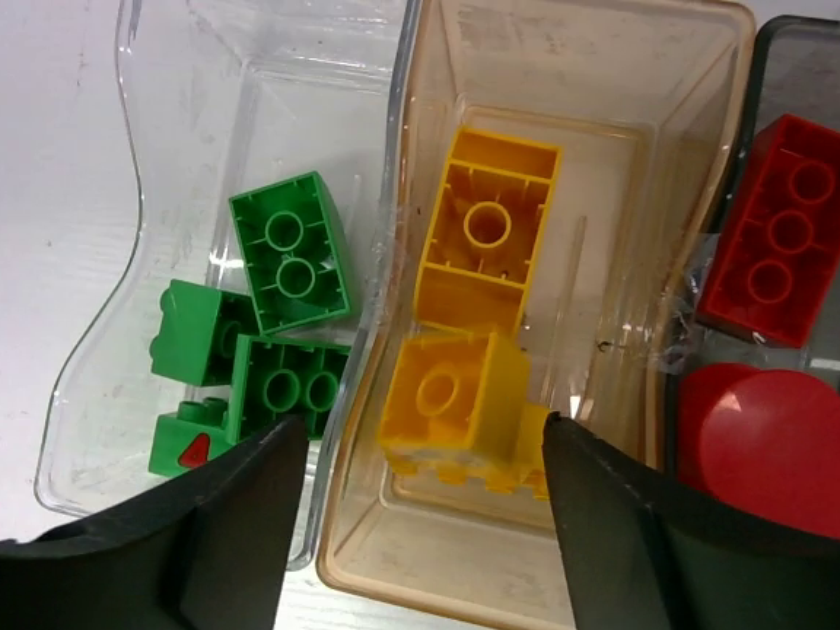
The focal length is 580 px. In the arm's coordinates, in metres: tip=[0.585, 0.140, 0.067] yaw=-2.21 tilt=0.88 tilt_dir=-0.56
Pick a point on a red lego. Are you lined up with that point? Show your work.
Red lego: pixel (808, 181)
Where the gripper would land if lowered straight down: (422, 428)
Gap right in the picture ≈ 0.113 m
Gap up in the picture ≈ 0.070 m
Picture right, in the arm's axes = (cos(yaw), sin(yaw)) = (cos(-2.21), sin(-2.21)) = (-0.597, -0.803)
Picture up, in the arm's axes = (-sin(yaw), cos(yaw)) = (0.803, -0.597)
Move = gap right × picture right + gap up × picture up = 0.113 × (-0.597, -0.803) + 0.070 × (0.803, -0.597) = (-0.011, -0.133) m
Goal = tip + move = (0.585, 0.140) + (-0.011, -0.133) = (0.574, 0.007) m
Distance to move = √((-0.011)² + (-0.133)²) = 0.133 m
Lined up (within 0.02 m)? 0.133 ≥ 0.02, so no
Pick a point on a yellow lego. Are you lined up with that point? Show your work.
Yellow lego: pixel (496, 185)
Where the gripper would land if lowered straight down: (422, 428)
Gap right in the picture ≈ 0.019 m
Gap up in the picture ≈ 0.067 m
Picture right, in the arm's axes = (cos(yaw), sin(yaw)) = (cos(-2.21), sin(-2.21)) = (-0.597, -0.803)
Picture up, in the arm's axes = (-sin(yaw), cos(yaw)) = (0.803, -0.597)
Move = gap right × picture right + gap up × picture up = 0.019 × (-0.597, -0.803) + 0.067 × (0.803, -0.597) = (0.042, -0.055) m
Goal = tip + move = (0.585, 0.140) + (0.042, -0.055) = (0.627, 0.085) m
Distance to move = √(0.042² + (-0.055)²) = 0.069 m
Lined up (within 0.02 m)? 0.069 ≥ 0.02, so no
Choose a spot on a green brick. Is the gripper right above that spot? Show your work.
Green brick: pixel (289, 229)
Where the gripper would land if lowered straight down: (422, 428)
Gap right in the picture ≈ -0.050 m
Gap up in the picture ≈ 0.062 m
Picture right, in the arm's axes = (cos(yaw), sin(yaw)) = (cos(-2.21), sin(-2.21)) = (-0.597, -0.803)
Picture up, in the arm's axes = (-sin(yaw), cos(yaw)) = (0.803, -0.597)
Move = gap right × picture right + gap up × picture up = -0.050 × (-0.597, -0.803) + 0.062 × (0.803, -0.597) = (0.080, 0.003) m
Goal = tip + move = (0.585, 0.140) + (0.080, 0.003) = (0.665, 0.143) m
Distance to move = √(0.080² + 0.003²) = 0.080 m
Lined up (within 0.02 m)? 0.080 ≥ 0.02, so no
